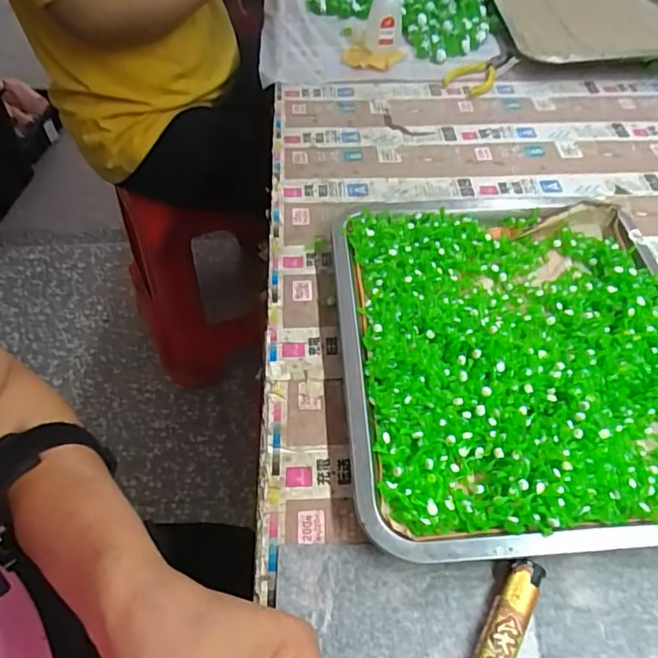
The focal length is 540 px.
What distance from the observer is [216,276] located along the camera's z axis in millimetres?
1579

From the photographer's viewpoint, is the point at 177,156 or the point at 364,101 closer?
the point at 364,101

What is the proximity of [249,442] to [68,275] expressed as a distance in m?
0.744

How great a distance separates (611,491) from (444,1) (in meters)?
0.757

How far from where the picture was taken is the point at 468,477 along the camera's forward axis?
32.5 centimetres

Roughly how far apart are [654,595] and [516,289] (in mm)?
239

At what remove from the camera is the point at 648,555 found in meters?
0.297

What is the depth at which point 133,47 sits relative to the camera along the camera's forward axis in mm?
813

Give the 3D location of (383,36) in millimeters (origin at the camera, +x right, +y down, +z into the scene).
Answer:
(72, -373, 731)

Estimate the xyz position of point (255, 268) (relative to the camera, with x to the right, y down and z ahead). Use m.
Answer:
(-0.199, -0.162, 1.512)

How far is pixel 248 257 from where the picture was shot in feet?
4.938

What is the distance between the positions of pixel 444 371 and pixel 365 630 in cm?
16.8

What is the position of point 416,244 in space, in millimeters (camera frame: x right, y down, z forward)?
(74, -70, 459)

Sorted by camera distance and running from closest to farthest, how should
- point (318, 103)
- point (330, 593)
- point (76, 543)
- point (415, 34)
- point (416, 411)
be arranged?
point (76, 543), point (330, 593), point (416, 411), point (318, 103), point (415, 34)

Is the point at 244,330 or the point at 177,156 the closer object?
the point at 177,156

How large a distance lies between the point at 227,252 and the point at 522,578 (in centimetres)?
134.8

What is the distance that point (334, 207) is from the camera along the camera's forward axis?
0.522m

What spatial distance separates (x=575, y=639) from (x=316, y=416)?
20.1cm

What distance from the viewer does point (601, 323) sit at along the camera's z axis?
393 mm

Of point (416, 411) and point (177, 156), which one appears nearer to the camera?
point (416, 411)

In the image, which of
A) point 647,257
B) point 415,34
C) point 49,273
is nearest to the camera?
point 647,257

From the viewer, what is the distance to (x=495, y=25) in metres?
0.780

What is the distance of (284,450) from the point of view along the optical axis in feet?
1.138
